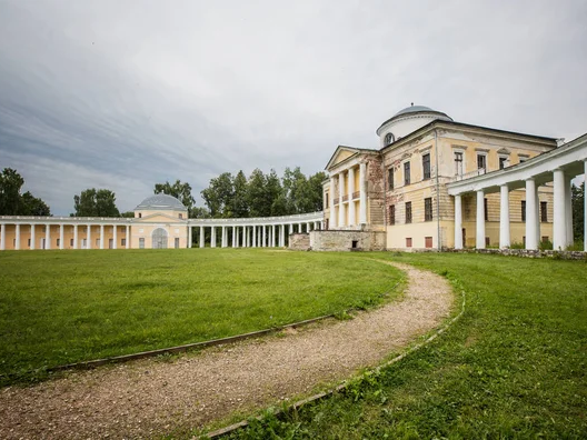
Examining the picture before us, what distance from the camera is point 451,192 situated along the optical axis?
84.6 feet

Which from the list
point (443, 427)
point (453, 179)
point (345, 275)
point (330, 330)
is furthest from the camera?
point (453, 179)

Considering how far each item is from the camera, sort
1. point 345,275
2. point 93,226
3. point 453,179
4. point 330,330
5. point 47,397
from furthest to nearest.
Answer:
1. point 93,226
2. point 453,179
3. point 345,275
4. point 330,330
5. point 47,397

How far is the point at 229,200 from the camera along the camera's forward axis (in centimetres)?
7597

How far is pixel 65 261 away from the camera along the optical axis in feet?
61.1

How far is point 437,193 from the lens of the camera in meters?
26.1

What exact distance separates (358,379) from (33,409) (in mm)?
4132

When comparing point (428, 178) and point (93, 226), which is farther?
point (93, 226)

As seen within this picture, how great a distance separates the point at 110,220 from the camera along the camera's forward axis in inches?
2473

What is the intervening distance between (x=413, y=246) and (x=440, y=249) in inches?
137

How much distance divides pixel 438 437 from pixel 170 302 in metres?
7.03

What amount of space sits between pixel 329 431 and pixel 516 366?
324cm

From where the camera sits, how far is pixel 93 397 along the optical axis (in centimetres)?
415

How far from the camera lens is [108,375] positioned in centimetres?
476

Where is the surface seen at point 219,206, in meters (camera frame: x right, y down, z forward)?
(-18.49, -3.52, 76.98)

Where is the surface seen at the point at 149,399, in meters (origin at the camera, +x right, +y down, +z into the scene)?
(-1.88, 2.36, 4.05)

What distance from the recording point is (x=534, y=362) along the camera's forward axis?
14.9 feet

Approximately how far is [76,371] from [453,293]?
950cm

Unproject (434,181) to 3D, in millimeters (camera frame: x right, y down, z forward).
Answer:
(12739, -3458, 26400)

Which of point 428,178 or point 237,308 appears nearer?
point 237,308

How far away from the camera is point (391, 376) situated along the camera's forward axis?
4.36 metres

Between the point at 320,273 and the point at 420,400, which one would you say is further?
the point at 320,273

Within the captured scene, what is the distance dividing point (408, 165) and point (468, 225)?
8127mm
